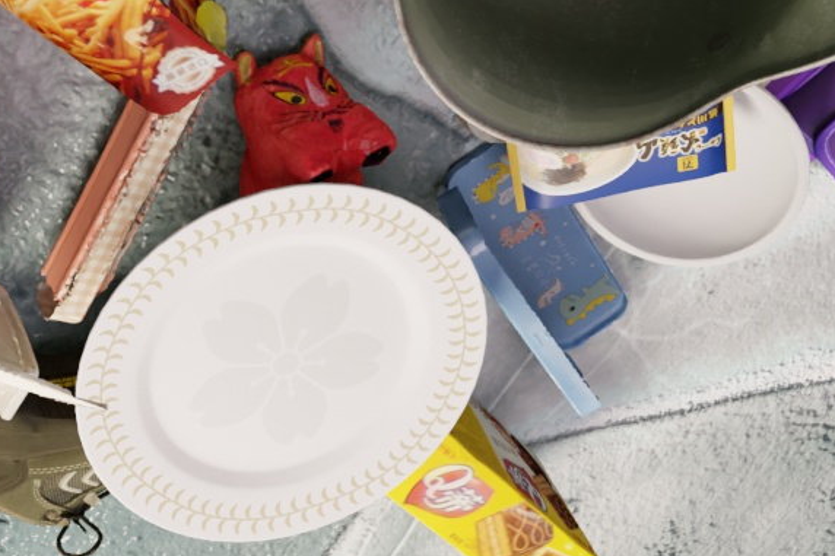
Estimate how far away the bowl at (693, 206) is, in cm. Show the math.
Edges: (611, 245), (793, 117)
Real span ≈ 14.1 cm
Span in pixels = √((793 − 611)² + (245 − 117)²) = 223 px
Focal length ≈ 1340 px
Depth = focal length × real span / span in pixels = 1340 × 14.1 / 223 = 84.7 cm
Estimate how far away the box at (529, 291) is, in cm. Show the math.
Edges: (441, 182), (598, 406)
Real span ≈ 18.1 cm
Span in pixels = √((598 − 441)² + (406 − 182)²) = 274 px
Depth = focal length × real span / span in pixels = 1340 × 18.1 / 274 = 88.5 cm
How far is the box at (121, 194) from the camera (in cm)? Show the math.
Edges: (204, 92), (43, 316)
Real span ≈ 15.6 cm
Span in pixels = √((204 − 43)² + (316 − 92)²) = 276 px
Depth = focal length × real span / span in pixels = 1340 × 15.6 / 276 = 75.7 cm
